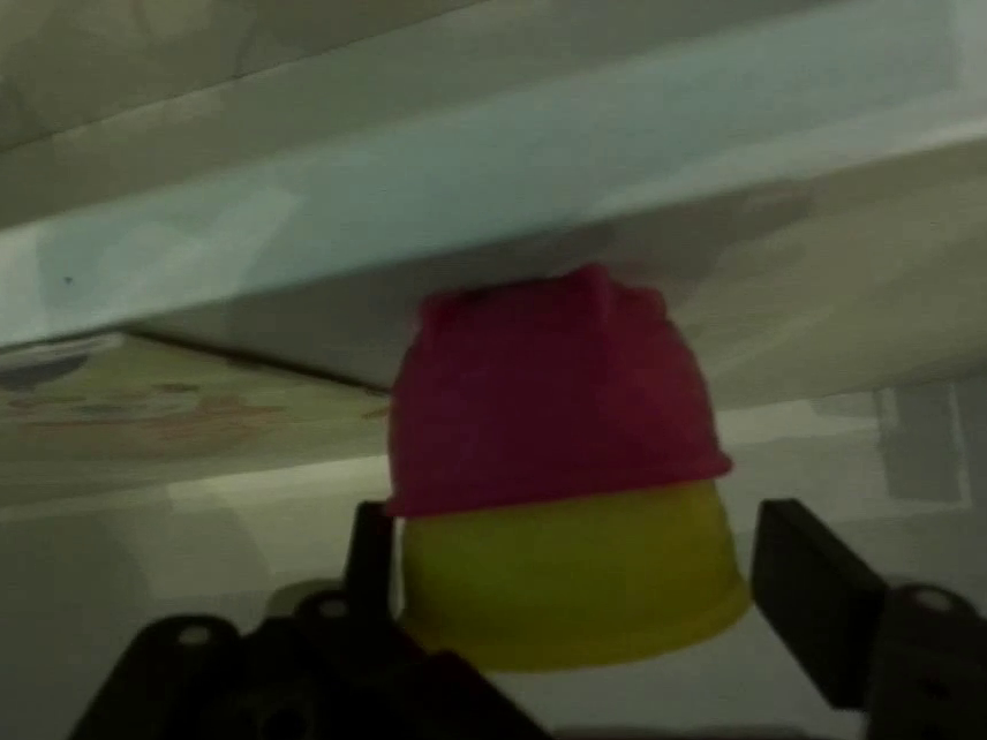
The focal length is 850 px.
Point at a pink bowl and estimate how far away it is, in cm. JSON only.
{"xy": [557, 397], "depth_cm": 13.1}
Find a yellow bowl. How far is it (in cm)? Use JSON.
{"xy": [572, 576], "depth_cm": 13.1}
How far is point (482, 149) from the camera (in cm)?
12.0
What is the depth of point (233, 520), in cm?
57.9
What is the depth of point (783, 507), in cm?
15.5
